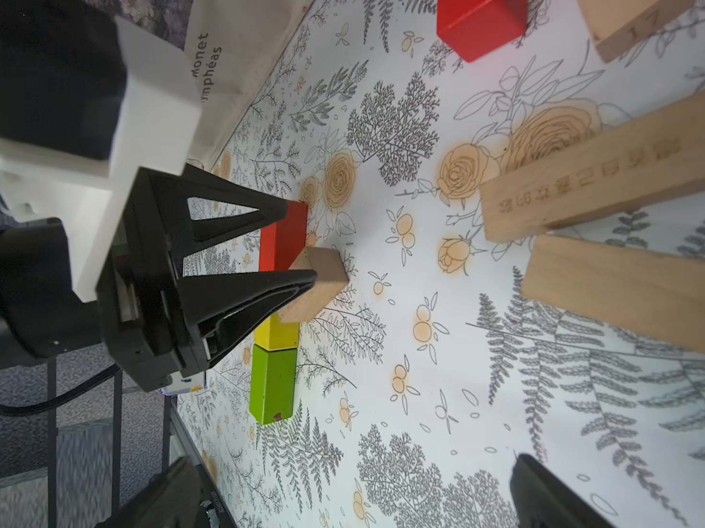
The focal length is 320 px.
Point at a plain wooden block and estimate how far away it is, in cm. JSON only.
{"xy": [676, 152], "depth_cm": 9.7}
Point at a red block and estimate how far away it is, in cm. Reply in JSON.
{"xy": [478, 25], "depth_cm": 14.0}
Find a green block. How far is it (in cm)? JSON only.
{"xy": [273, 364], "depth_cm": 28.0}
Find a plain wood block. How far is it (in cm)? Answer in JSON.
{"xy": [321, 260], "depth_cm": 23.3}
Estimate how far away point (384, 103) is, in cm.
21.1
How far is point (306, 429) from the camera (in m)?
0.280
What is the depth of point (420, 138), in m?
0.188
